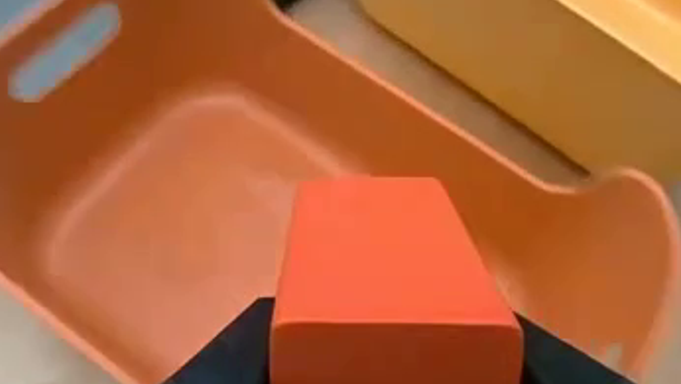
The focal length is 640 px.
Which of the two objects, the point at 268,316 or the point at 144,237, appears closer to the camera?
the point at 268,316

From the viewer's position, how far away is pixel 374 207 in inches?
4.49

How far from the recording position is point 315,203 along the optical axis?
0.379ft

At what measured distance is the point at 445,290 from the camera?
0.082 meters

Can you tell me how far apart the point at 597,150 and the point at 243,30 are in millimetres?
156

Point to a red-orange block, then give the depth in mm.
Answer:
(390, 339), 74 mm

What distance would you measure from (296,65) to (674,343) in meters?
0.190

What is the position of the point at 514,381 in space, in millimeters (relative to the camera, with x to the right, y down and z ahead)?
(21, 23, 77)

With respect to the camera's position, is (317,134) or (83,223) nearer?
(83,223)

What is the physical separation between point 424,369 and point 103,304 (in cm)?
18.6

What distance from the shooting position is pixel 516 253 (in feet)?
0.826

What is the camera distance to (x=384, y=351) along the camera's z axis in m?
0.075

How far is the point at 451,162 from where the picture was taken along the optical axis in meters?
0.242

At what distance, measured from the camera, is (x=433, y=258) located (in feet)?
0.301

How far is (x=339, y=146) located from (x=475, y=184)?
0.060 metres

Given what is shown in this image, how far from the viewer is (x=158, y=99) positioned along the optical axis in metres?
0.263

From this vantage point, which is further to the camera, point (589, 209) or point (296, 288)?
point (589, 209)

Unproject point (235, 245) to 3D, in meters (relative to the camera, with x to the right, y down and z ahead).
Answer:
(-0.042, 0.021, 0.251)
